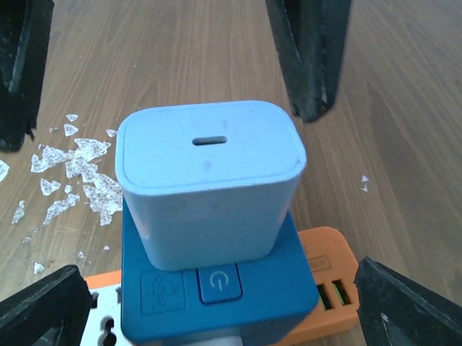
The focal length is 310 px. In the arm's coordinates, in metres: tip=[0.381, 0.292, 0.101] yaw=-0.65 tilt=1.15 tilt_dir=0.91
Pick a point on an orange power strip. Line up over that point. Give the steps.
Orange power strip: at (331, 259)
Where the gripper would land: (222, 281)
Gap right in the picture ≈ 0.059 m
Gap up in the picture ≈ 0.032 m
Picture right, in the arm's axes = (cos(yaw), sin(yaw)) = (cos(-0.65), sin(-0.65)) = (0.796, -0.605)
Picture up, in the arm's axes = (-sin(yaw), cos(yaw)) = (0.605, 0.796)
Move = gap right × picture right + gap up × picture up = 0.059 × (0.796, -0.605) + 0.032 × (0.605, 0.796) = (0.066, -0.010) m
Goal = tip + move = (0.381, 0.292) + (0.066, -0.010) = (0.447, 0.282) m
Distance to move = √(0.066² + (-0.010)²) = 0.067 m
Already lined up (within 0.02 m)? 0.067 ≥ 0.02, so no
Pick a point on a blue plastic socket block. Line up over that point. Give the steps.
Blue plastic socket block: at (256, 300)
Where the gripper would land: (222, 281)
Gap right in the picture ≈ 0.010 m
Gap up in the picture ≈ -0.007 m
Picture right, in the arm's axes = (cos(yaw), sin(yaw)) = (cos(-0.65), sin(-0.65)) = (0.796, -0.605)
Picture up, in the arm's axes = (-sin(yaw), cos(yaw)) = (0.605, 0.796)
Move = gap right × picture right + gap up × picture up = 0.010 × (0.796, -0.605) + (-0.007) × (0.605, 0.796) = (0.004, -0.012) m
Goal = tip + move = (0.381, 0.292) + (0.004, -0.012) = (0.385, 0.280) m
Distance to move = √(0.004² + (-0.012)²) = 0.013 m
Already lined up (within 0.02 m)? 0.013 < 0.02, so yes
